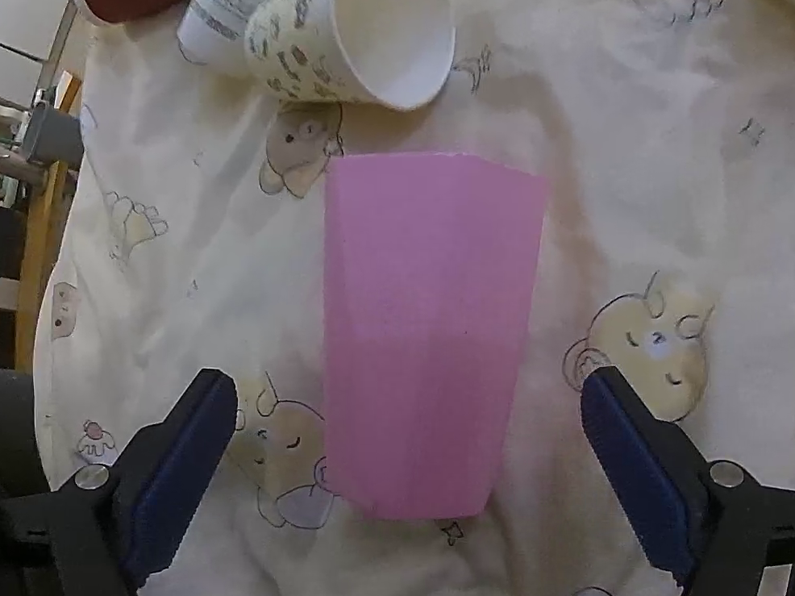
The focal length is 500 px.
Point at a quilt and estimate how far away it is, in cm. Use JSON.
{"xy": [711, 206], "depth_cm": 14.2}
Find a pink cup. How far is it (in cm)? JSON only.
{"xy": [429, 327], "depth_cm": 11.9}
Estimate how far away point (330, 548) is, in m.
0.167
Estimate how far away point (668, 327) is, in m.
0.139
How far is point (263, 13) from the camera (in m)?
0.190
